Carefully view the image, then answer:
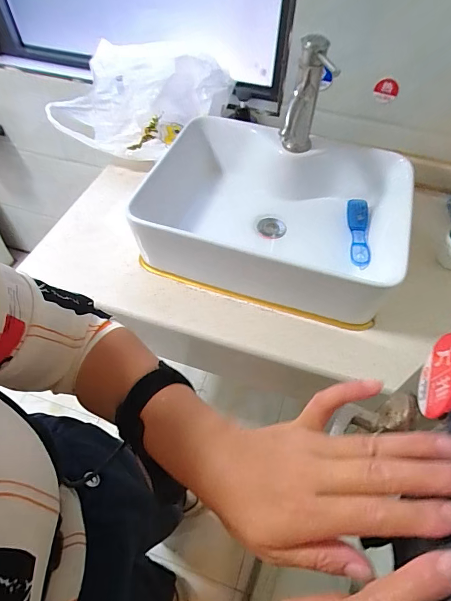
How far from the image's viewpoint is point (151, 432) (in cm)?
28.0

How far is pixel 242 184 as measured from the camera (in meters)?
0.885

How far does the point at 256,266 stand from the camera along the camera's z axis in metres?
0.634

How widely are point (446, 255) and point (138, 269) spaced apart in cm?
60.2

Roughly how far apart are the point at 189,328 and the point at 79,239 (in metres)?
0.301

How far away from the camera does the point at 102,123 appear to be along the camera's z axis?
0.868 metres

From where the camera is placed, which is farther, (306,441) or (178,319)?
(178,319)

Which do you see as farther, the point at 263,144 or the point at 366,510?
the point at 263,144

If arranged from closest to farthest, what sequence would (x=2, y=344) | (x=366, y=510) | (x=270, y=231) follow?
(x=366, y=510) < (x=2, y=344) < (x=270, y=231)

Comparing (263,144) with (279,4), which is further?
(279,4)

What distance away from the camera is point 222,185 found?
0.893 metres

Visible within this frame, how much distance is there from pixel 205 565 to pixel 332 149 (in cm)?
116.6

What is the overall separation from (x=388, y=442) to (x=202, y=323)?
47.0 centimetres

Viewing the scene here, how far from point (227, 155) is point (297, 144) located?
0.164 meters

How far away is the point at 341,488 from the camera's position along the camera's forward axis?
0.205m

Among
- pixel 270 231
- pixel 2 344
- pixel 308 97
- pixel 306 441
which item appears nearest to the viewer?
pixel 306 441

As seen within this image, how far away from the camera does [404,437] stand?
21.5 cm

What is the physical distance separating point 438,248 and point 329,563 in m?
0.715

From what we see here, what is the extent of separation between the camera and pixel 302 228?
2.704 ft

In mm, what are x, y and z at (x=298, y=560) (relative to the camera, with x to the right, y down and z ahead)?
(41, 148, 211)

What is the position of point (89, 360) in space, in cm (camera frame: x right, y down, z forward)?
(-12.3, 5.5, 33.5)

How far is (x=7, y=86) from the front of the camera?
1.003 m

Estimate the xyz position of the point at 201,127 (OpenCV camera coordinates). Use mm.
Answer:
(-53, -386, 822)
